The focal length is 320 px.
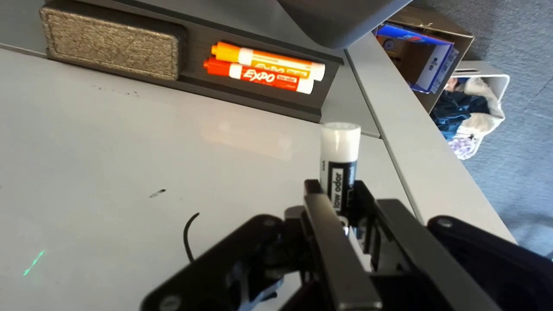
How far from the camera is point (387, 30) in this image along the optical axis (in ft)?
3.240

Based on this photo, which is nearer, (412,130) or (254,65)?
(254,65)

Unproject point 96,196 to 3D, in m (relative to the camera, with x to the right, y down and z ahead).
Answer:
(-0.128, 0.028, 0.225)

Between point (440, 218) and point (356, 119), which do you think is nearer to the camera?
point (440, 218)

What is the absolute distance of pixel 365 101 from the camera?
1.549ft

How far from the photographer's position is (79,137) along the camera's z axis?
263mm

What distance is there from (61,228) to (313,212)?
170 mm

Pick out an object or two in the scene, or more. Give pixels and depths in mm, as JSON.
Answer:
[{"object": "rough brown-grey block", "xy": [112, 43], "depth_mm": 311}, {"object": "orange marker", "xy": [276, 61], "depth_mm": 334}, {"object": "black-labelled marker", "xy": [339, 172], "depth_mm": 147}, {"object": "red marker", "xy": [259, 76], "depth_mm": 345}, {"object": "cardboard box", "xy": [425, 18], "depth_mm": 1037}]

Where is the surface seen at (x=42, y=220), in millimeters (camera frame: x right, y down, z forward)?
(-150, 40, 201)

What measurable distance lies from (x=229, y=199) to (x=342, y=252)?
0.169 m

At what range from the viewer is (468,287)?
78 millimetres

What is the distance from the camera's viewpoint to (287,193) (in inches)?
10.86

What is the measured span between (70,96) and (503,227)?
44.7 cm

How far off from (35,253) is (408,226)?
0.204 meters

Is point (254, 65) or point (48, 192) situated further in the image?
point (254, 65)

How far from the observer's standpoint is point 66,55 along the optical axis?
32.0cm

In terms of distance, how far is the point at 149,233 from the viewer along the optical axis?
213 millimetres

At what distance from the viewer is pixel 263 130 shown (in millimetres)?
342
